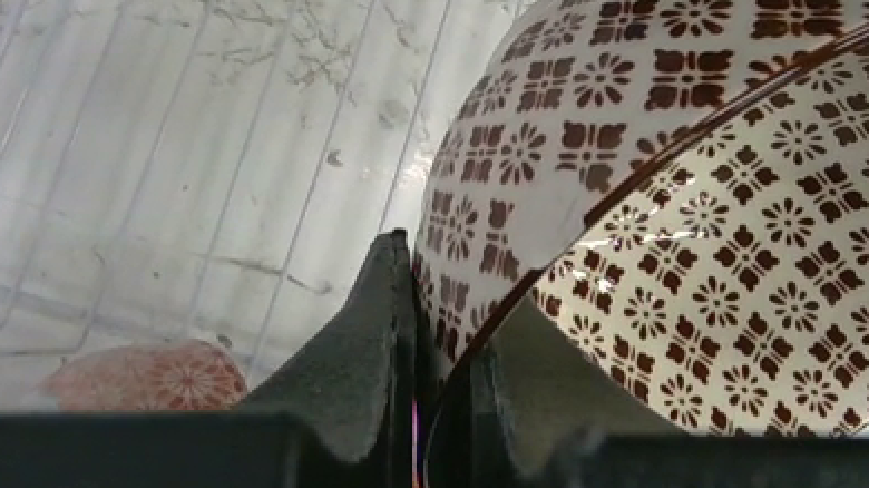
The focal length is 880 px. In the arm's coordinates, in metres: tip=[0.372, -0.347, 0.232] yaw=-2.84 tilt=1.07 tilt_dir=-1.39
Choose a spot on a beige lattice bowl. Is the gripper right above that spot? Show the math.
Beige lattice bowl: at (776, 163)
Spot straight below the gripper: (451, 254)
Gap right in the picture ~ 0.064 m
Gap up in the picture ~ 0.018 m
Picture right, in the arm's axes = (cos(yaw), sin(yaw)) = (cos(-2.84), sin(-2.84)) = (-0.955, -0.297)
Picture up, in the arm's axes = (-sin(yaw), cos(yaw)) = (0.297, -0.955)
Move = gap right * picture right + gap up * picture up = 0.064 * (-0.955, -0.297) + 0.018 * (0.297, -0.955) = (-0.056, -0.036) m
New position = tip + move = (0.372, -0.347) + (-0.056, -0.036) = (0.316, -0.383) m
Distance to move = sqrt((-0.056)**2 + (-0.036)**2) = 0.067 m
Lined up (within 0.02 m)? 0.067 >= 0.02, so no
